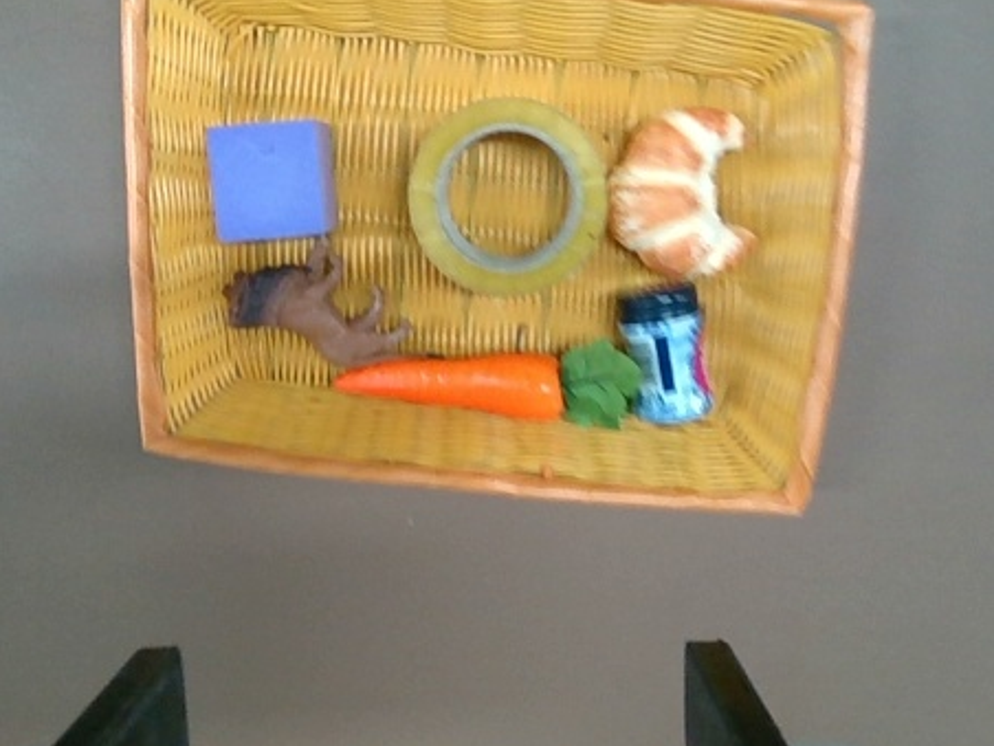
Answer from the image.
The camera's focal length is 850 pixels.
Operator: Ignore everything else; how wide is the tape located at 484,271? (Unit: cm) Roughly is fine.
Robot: 11 cm, roughly.
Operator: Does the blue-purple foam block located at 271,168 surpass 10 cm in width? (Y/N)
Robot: N.
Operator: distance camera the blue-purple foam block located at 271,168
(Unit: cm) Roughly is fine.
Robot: The camera is 46 cm from the blue-purple foam block located at 271,168.
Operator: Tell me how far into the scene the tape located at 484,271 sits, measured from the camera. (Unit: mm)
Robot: 498 mm from the camera.
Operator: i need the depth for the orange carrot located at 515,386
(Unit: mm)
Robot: It's 519 mm away.
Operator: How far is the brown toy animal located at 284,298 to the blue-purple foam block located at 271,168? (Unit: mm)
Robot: Roughly 83 mm.
